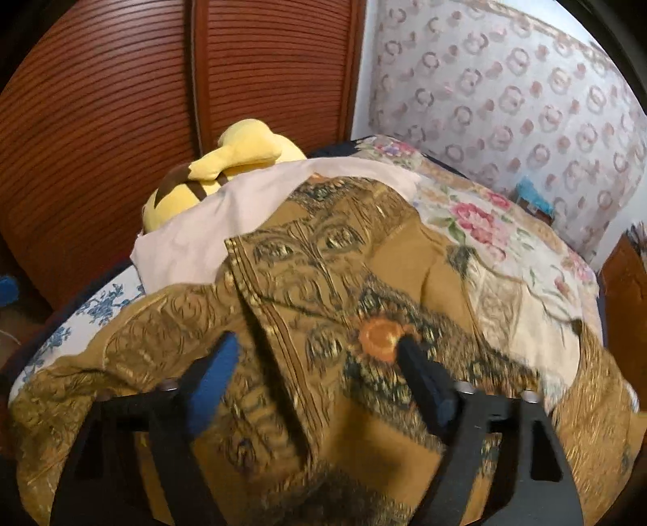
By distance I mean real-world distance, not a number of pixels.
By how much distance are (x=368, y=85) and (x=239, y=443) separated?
2.192 m

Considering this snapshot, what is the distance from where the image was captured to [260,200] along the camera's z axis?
0.221 m

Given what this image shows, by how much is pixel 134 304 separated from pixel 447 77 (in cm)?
200.1

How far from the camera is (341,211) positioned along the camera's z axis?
0.186 metres

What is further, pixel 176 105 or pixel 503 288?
pixel 176 105

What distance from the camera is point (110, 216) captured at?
0.514 meters

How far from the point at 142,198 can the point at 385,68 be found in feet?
6.167

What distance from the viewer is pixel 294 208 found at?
0.612 feet

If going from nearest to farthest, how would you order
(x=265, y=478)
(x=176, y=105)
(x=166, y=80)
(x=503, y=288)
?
(x=265, y=478)
(x=503, y=288)
(x=166, y=80)
(x=176, y=105)

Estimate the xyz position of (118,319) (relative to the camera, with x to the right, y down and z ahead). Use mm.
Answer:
(-116, 31, 110)

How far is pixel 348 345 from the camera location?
0.148 meters

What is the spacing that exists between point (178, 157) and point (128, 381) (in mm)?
705

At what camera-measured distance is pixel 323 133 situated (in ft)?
3.211

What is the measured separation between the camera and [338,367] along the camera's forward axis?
0.414 feet

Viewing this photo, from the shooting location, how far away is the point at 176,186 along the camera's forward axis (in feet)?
1.276

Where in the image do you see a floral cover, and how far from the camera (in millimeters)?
(485, 219), 813 millimeters

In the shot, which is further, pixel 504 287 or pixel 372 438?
pixel 504 287

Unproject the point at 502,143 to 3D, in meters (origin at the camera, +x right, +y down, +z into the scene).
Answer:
(1.287, -0.860, 1.201)
